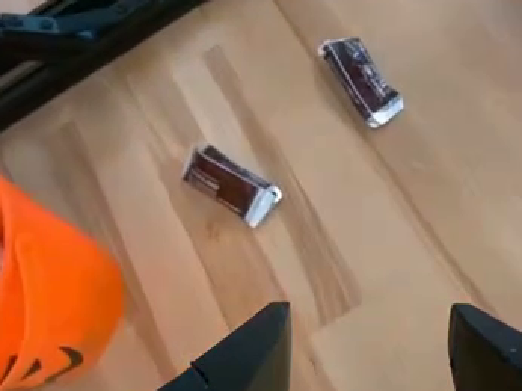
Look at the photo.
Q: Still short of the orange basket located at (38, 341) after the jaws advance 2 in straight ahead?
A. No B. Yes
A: B
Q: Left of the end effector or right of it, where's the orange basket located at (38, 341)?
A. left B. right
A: A
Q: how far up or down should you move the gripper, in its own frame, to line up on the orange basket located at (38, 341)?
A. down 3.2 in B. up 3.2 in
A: A
